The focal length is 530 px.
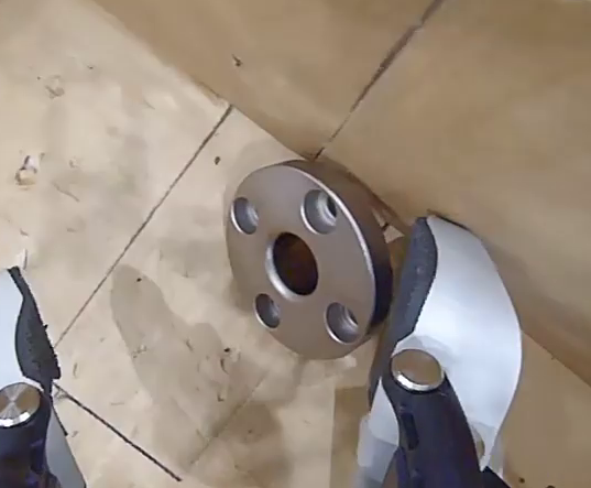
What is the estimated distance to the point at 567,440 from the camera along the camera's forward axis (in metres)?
0.18

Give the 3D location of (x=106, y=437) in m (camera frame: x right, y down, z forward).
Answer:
(-0.066, 0.066, 0.175)

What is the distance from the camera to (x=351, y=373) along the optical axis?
0.580 feet

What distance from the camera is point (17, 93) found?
17.0 centimetres

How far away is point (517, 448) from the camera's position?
18.4cm

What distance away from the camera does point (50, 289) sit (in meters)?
0.17

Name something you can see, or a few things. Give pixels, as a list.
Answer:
- metal flange (309, 272)

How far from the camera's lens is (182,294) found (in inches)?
6.84

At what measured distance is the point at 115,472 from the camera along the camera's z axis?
175 mm

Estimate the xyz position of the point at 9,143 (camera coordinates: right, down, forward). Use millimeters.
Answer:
(-96, -32, 170)

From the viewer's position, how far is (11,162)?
0.559ft

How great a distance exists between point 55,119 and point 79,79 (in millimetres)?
15
